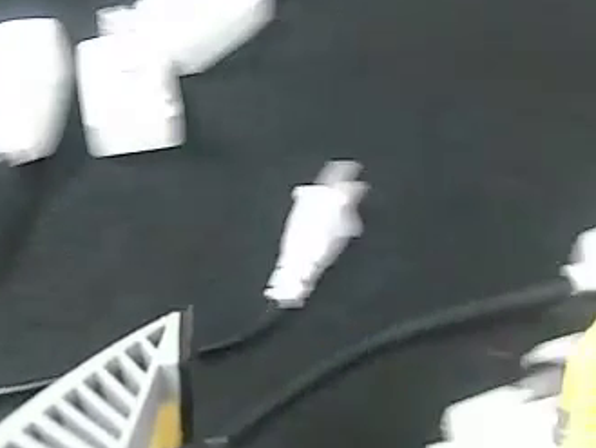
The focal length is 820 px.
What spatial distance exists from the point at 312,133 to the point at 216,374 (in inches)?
3.90

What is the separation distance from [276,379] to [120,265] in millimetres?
64

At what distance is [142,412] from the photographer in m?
0.100

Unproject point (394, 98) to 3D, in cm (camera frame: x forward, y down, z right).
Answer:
(31.5, -4.8, 3.6)

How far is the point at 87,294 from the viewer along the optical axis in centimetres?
26.2

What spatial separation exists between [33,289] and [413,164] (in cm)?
14.0

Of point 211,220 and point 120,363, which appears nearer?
point 120,363

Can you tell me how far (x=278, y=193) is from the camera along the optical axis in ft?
0.948

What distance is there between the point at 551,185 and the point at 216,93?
126mm

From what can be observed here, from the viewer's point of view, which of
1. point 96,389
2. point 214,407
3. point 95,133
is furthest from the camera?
point 95,133

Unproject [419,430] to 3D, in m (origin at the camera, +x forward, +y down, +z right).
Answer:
(0.250, 0.061, 0.035)

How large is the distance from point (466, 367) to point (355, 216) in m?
0.061

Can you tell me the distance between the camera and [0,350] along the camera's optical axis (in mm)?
250

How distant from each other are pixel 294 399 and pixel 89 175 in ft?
0.350

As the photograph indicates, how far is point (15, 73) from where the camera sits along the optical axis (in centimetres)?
28.1

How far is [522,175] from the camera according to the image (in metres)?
0.302

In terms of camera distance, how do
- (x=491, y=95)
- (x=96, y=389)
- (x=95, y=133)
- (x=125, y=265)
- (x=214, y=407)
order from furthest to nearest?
(x=491, y=95) → (x=95, y=133) → (x=125, y=265) → (x=214, y=407) → (x=96, y=389)

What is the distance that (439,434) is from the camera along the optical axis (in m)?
0.250

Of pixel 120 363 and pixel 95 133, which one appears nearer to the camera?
pixel 120 363

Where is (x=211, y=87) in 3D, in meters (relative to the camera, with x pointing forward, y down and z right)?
(0.311, -0.052, -0.033)

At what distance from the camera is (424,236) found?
0.935ft

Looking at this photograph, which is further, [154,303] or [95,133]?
[95,133]

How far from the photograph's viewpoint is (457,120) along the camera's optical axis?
1.024 feet
